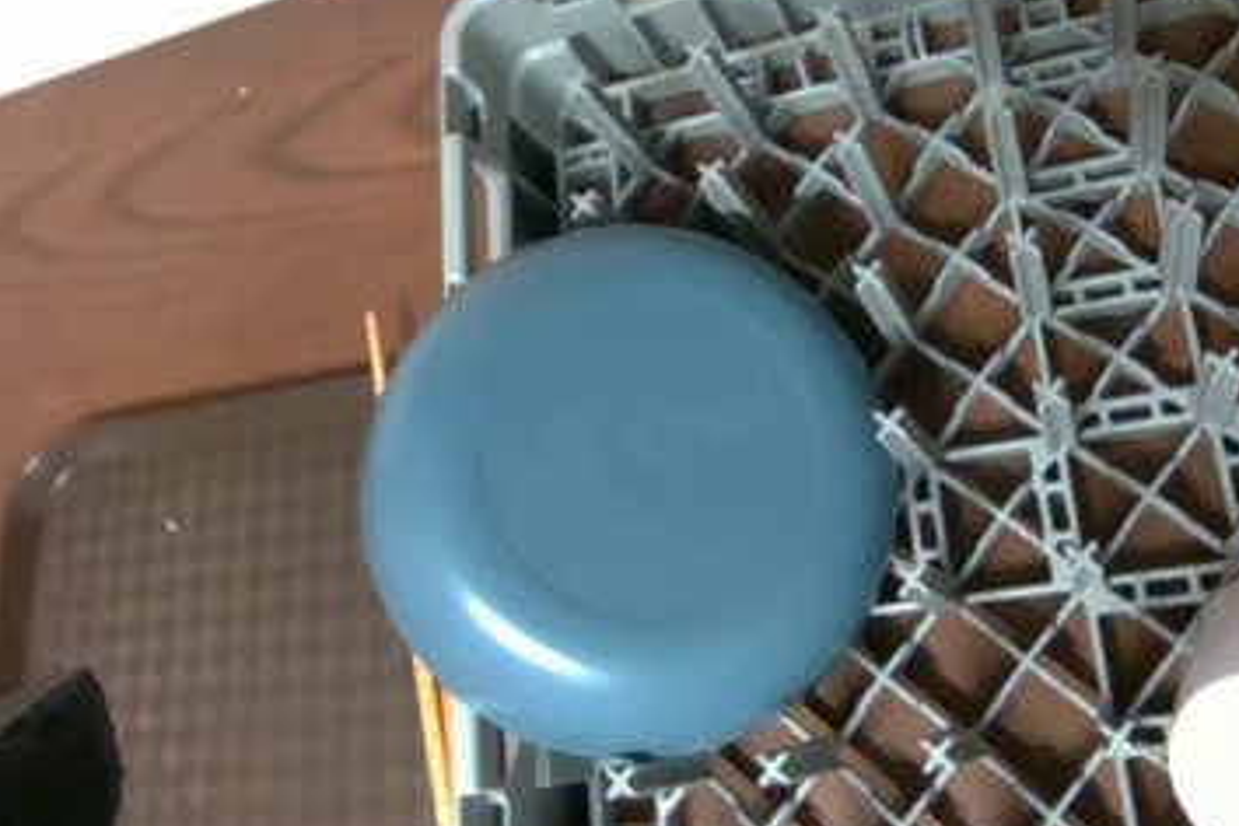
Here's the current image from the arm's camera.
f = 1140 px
Looking at the picture, what's the actual width of the blue plate?
Answer:
approx. 18 centimetres
